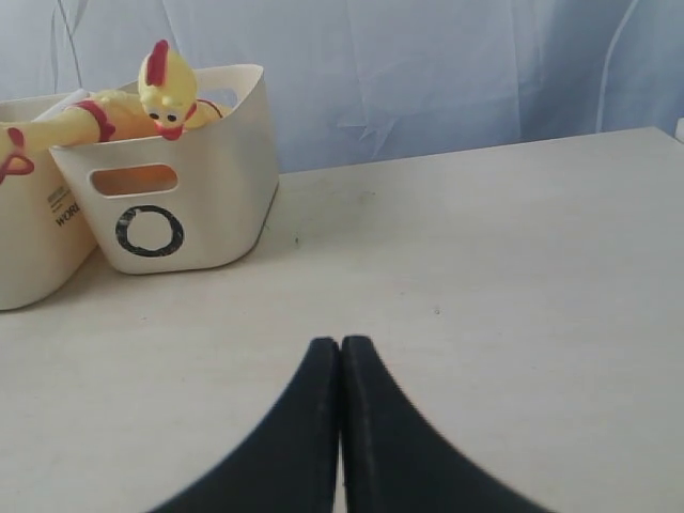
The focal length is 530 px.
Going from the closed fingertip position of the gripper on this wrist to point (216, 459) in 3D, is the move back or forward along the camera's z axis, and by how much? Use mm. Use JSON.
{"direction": "forward", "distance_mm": 213}

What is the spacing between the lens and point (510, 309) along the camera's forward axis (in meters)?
0.41

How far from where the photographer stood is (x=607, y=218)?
0.51 metres

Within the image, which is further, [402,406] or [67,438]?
[67,438]

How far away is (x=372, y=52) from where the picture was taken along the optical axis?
74.2 centimetres

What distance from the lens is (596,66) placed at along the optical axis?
742 millimetres

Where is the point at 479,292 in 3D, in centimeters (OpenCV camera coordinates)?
(11.4, 4.8, 43.8)

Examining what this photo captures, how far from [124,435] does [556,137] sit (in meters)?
0.69

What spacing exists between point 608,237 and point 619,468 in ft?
0.79

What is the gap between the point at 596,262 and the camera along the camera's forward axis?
45.0cm

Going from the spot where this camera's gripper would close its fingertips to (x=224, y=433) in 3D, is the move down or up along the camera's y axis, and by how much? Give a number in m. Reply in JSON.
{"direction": "down", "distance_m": 0.099}

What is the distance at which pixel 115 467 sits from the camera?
13.33 inches

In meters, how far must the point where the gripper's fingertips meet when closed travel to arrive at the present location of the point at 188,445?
0.27

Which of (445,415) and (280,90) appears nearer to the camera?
(445,415)

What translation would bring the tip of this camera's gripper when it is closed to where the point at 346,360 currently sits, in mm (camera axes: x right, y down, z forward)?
(2, -7, -18)

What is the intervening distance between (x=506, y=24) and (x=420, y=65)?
0.404ft

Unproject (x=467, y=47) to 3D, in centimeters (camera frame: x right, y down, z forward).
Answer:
(17.5, -25.9, 73.4)

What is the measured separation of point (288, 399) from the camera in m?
0.09

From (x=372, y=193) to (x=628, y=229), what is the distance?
10.45 inches

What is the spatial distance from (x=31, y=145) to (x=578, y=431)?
416 millimetres

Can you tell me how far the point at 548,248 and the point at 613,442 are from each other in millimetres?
204

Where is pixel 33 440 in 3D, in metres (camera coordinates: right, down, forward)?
(-0.211, 0.142, 0.365)

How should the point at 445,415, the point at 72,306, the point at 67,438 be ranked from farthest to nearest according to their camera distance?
1. the point at 72,306
2. the point at 67,438
3. the point at 445,415

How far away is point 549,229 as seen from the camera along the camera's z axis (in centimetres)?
50.4

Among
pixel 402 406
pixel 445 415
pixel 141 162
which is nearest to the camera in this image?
pixel 402 406

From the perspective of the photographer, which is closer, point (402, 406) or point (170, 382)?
point (402, 406)

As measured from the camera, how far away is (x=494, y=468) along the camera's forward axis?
0.30 metres
